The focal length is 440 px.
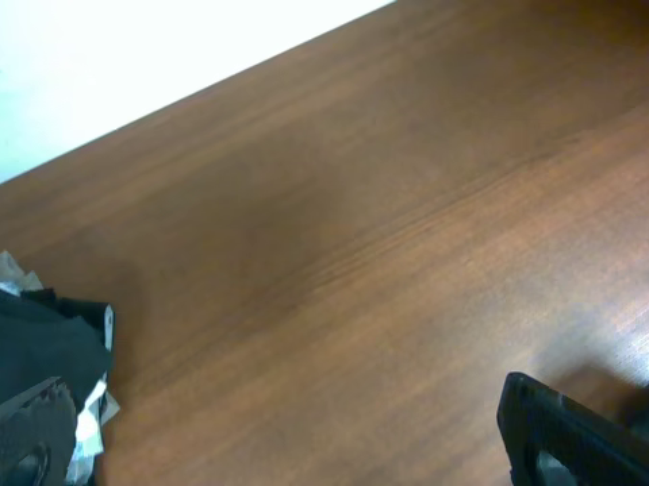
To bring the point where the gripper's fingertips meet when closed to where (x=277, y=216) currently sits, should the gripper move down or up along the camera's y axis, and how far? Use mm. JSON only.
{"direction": "up", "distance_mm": 72}

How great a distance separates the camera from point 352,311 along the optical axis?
58.2cm

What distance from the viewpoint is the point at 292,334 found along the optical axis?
56.7cm

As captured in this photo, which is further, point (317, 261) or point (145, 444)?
point (317, 261)

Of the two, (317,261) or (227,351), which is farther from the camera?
(317,261)

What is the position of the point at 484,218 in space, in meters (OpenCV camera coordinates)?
(0.229, -0.036, 0.649)

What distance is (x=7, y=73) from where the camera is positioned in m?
0.540

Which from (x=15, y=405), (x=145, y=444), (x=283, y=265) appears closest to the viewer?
(x=15, y=405)

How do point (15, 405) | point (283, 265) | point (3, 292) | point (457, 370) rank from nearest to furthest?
1. point (15, 405)
2. point (3, 292)
3. point (457, 370)
4. point (283, 265)

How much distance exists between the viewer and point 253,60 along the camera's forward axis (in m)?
0.762

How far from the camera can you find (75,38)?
55.7 centimetres

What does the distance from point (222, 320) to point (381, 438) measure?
24.4 centimetres

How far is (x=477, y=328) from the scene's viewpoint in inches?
22.75

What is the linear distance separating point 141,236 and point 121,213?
5.3 centimetres

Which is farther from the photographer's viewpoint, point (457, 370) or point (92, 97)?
point (92, 97)

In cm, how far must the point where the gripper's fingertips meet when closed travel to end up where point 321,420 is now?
46.4

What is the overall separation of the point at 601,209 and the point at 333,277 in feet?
1.317

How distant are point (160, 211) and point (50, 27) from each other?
27.3 cm

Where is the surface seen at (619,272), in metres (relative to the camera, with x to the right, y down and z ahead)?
(0.396, 0.039, 0.618)

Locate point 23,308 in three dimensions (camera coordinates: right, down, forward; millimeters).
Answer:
(-330, 72, 455)

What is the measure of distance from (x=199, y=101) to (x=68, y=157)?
0.231 metres

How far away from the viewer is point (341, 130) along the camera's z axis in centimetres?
71.2

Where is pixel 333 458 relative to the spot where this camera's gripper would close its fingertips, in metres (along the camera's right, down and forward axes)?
(0.018, 0.215, 0.411)

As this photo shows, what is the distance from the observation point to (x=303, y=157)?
0.688 metres

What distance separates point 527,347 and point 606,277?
0.156m

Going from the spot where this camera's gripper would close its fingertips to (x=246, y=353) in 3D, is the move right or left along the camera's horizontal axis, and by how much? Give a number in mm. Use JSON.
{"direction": "left", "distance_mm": 92}

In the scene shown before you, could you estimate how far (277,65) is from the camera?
0.772 meters
